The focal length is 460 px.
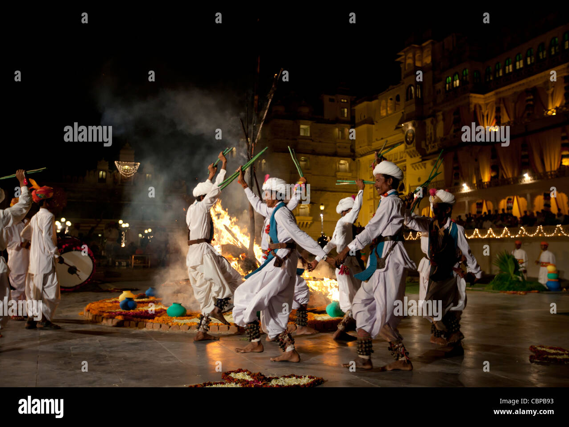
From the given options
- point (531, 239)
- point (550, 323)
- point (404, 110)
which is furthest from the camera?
point (404, 110)

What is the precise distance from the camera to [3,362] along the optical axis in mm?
4983

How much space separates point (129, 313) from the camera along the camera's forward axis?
8.39m

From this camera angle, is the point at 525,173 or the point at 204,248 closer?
the point at 204,248

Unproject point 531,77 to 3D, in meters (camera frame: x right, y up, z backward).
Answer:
(15.88, 8.76, -29.38)

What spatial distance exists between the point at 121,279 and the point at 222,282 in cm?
1281

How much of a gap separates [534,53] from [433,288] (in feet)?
97.7

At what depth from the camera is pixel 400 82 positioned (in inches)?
1726

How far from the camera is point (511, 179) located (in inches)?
1148

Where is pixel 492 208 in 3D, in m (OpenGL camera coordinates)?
(14.51, 0.33, -31.92)

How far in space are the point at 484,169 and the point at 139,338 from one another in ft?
103

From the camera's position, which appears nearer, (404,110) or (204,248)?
(204,248)

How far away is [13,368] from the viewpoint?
472cm

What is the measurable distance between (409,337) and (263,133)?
152 feet

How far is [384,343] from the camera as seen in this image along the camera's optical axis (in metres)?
6.49

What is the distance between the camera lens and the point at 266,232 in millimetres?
5899

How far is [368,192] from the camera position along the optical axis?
49.4m

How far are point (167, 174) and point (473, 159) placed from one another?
28.6 m

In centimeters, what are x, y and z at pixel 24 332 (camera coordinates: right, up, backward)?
(-403, -183, -711)

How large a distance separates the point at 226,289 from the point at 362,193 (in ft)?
8.08

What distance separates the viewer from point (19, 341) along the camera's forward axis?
20.8 ft

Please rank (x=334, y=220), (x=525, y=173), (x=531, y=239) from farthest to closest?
(x=334, y=220) > (x=525, y=173) > (x=531, y=239)
